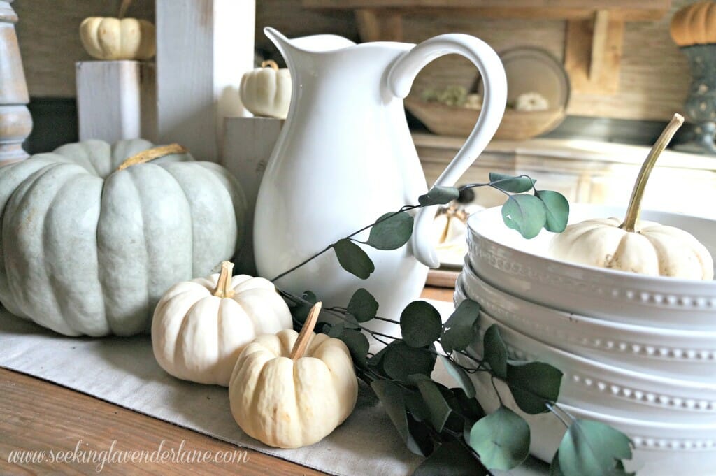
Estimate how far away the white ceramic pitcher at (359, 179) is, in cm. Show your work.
Edges: (382, 41), (382, 318)
Real size ≈ 28.7 cm
Apparent size = 318 − 41 = 277 px
Focal length ≈ 550 px
Distance from the camera = focal length × real size ÷ apparent size = 550 × 28.7 ÷ 277 = 57.0 cm
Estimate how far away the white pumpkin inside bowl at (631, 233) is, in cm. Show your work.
Edges: (548, 256), (712, 256)
Real size ≈ 12.9 cm
Apparent size = 712 − 548 = 164 px
Distance from the camera = focal length × real size ÷ apparent size = 550 × 12.9 ÷ 164 = 43.3 cm
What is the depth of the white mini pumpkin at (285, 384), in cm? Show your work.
Edges: (234, 421), (350, 353)
Real size ≈ 10.4 cm
Apparent size = √((350 − 234)² + (421 − 353)²) = 134 px
Distance from the camera = focal length × real size ÷ apparent size = 550 × 10.4 ÷ 134 = 42.7 cm
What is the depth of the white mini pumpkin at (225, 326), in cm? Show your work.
Edges: (164, 371), (267, 279)
Real size ≈ 12.9 cm
Apparent size = √((267 − 164)² + (371 − 279)²) = 138 px
Distance from the camera = focal length × real size ÷ apparent size = 550 × 12.9 ÷ 138 = 51.4 cm
